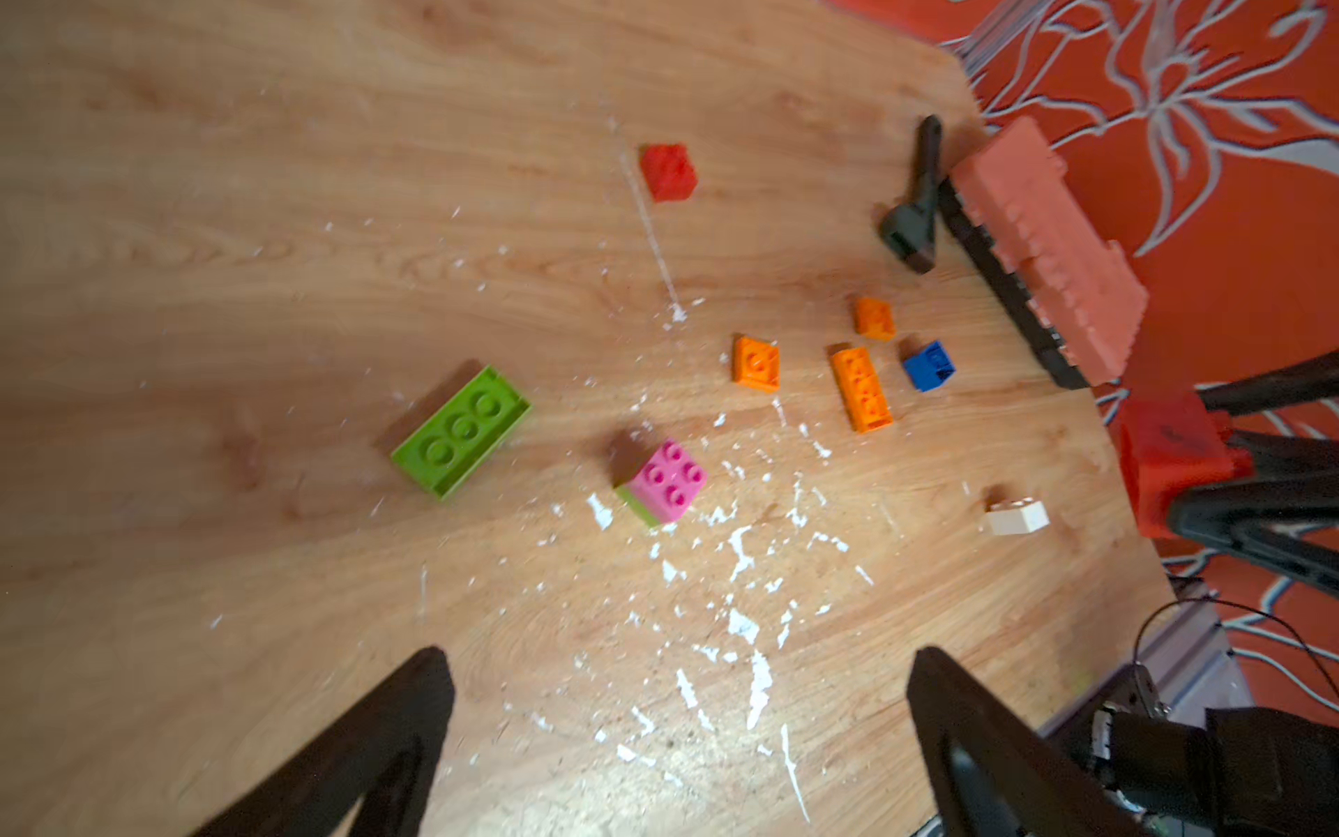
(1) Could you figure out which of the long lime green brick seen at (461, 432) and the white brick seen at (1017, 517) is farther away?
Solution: white brick
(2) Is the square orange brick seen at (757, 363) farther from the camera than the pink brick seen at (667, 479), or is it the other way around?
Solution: square orange brick
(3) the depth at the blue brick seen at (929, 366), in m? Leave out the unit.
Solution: 0.41
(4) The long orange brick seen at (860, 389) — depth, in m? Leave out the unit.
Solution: 0.38
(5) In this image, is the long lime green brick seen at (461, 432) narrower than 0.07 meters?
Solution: Yes.
